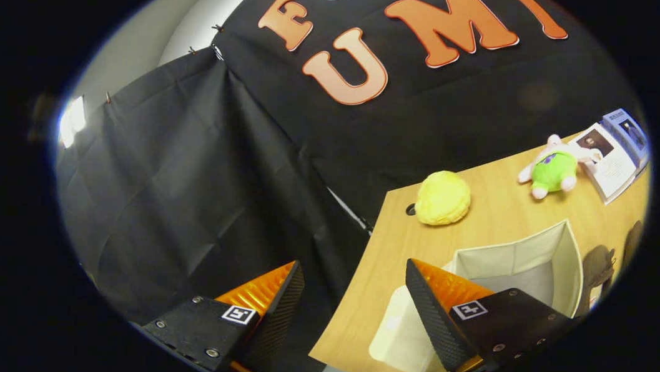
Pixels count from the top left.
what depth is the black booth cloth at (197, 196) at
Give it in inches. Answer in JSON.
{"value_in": 26.3}

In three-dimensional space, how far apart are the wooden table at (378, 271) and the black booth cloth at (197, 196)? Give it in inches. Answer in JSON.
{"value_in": 27.5}

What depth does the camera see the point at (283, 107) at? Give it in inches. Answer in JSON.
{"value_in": 36.1}

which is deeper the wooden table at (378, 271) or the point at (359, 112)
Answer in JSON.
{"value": "point at (359, 112)"}

